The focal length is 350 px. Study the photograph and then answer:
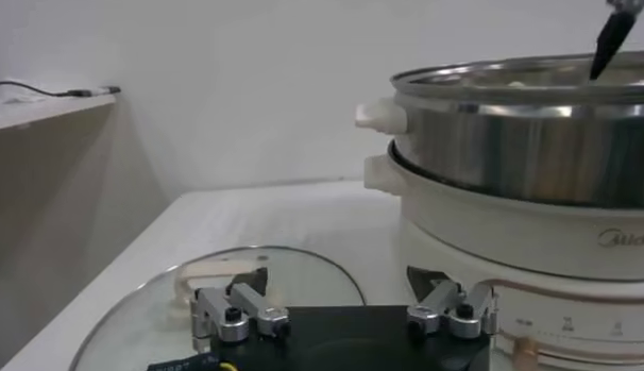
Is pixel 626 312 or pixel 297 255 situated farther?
pixel 297 255

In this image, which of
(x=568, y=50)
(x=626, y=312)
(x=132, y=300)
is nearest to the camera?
(x=626, y=312)

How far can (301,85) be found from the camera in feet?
2.117

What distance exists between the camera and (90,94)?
0.609m

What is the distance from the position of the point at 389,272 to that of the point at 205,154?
45.2 centimetres

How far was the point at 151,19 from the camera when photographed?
1.998ft

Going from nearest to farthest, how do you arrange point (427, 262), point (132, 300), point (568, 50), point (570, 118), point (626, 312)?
1. point (570, 118)
2. point (626, 312)
3. point (427, 262)
4. point (132, 300)
5. point (568, 50)

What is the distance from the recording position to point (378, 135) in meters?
0.675

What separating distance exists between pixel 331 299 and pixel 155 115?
513 mm

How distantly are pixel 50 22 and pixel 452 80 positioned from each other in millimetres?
686

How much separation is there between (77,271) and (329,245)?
0.677 meters

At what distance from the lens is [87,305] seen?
397mm

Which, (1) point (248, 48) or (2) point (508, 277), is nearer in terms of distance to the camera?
(2) point (508, 277)

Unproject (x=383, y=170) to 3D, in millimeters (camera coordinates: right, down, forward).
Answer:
(61, -15, 349)

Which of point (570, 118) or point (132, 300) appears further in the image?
point (132, 300)

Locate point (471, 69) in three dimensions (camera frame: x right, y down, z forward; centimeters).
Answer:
(18.3, -14.2, 43.0)

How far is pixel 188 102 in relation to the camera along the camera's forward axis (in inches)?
25.96

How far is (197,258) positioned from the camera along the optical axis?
0.472m

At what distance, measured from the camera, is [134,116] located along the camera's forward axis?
2.198ft

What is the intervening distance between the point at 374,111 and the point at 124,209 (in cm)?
64.6

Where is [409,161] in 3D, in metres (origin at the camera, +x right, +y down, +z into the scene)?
(0.078, -0.022, 0.313)

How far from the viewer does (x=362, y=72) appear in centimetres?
63.4

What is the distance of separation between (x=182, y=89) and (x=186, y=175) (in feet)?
0.561
